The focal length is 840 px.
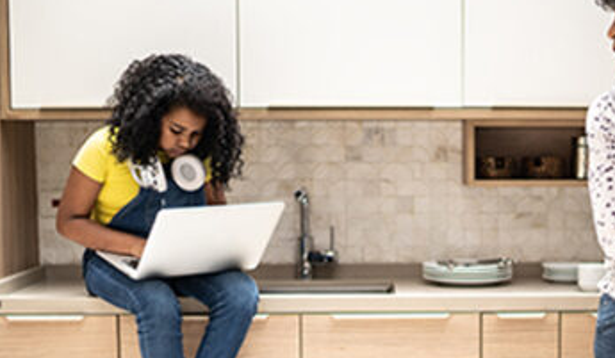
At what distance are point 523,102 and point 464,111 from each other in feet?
0.61

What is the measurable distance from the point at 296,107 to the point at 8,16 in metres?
0.91

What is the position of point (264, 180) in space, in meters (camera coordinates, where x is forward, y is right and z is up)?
(2.98, -0.15, -0.01)

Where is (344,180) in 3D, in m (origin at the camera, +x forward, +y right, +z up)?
(2.97, 0.13, -0.01)

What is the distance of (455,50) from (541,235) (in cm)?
79

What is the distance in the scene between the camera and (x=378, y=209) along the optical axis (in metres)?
2.96

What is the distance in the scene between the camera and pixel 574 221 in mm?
2931

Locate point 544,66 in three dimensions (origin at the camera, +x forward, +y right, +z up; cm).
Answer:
(257, 74, 35)

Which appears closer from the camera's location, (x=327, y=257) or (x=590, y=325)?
(x=590, y=325)

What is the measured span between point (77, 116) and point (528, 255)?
1.58m

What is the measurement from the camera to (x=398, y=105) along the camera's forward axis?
103 inches

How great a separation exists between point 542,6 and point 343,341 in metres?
1.19

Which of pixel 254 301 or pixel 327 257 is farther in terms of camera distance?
pixel 327 257

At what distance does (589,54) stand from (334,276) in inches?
43.2

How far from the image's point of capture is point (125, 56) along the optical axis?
2639 millimetres

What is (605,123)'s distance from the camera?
5.49ft

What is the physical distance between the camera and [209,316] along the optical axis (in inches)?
94.2

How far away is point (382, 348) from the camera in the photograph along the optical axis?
2.43 meters

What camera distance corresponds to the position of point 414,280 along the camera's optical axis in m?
2.74

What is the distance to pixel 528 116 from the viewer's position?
2584 millimetres

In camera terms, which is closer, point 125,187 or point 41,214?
point 125,187
